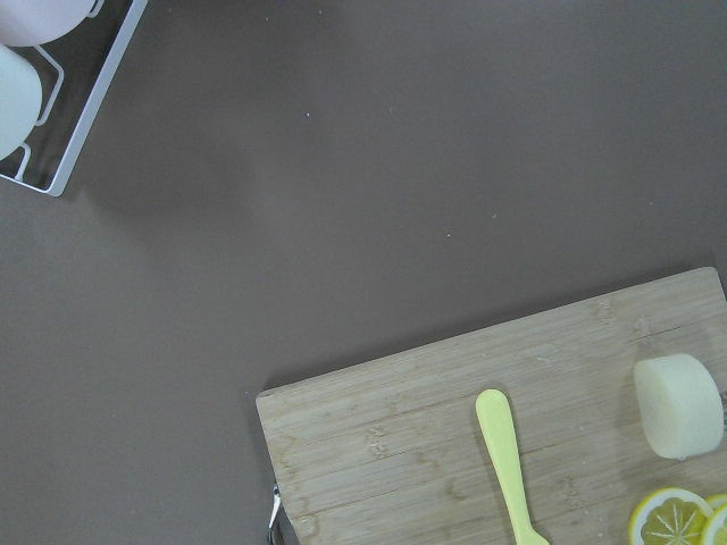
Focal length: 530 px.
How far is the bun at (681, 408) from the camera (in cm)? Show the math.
Actual span ≈ 6.3 cm
Edges: (671, 355), (690, 457)
Span in the image = √((690 - 671)² + (457 - 355)²) = 104 px
Depth = focal length · actual span / span in the image = 530 · 6.3 / 104 = 32.1 cm
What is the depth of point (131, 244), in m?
0.38
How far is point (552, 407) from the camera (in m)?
0.36
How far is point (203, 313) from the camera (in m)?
0.37
